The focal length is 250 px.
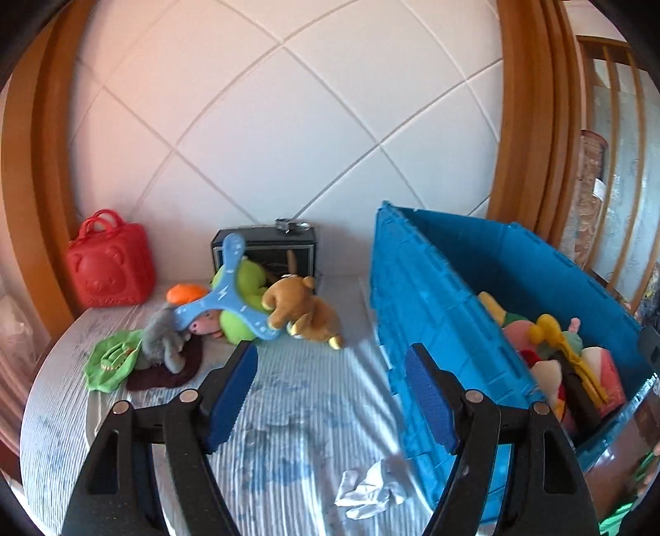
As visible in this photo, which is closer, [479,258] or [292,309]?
[292,309]

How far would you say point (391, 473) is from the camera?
0.991ft

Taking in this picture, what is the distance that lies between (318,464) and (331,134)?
743mm

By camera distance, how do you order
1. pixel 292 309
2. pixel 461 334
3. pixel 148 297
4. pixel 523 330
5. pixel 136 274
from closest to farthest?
pixel 461 334, pixel 523 330, pixel 292 309, pixel 136 274, pixel 148 297

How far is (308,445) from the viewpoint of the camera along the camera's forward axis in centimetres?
35.2

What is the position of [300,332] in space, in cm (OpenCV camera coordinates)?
(-5.4, 10.1, 47.4)

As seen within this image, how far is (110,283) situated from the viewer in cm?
51.4

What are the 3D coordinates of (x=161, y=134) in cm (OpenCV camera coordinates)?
(-46.5, -40.4, 50.7)

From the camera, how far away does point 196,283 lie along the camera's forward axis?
2.442 ft

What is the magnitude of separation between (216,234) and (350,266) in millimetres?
437

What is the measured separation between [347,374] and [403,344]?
19.2 cm

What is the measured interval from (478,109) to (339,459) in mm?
1023

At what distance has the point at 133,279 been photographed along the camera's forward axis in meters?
0.552

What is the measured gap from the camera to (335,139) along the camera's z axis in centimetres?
62.0

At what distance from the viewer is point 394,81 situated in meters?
0.542

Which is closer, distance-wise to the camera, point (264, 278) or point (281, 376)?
point (281, 376)

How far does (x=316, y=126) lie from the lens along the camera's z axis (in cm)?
59.2
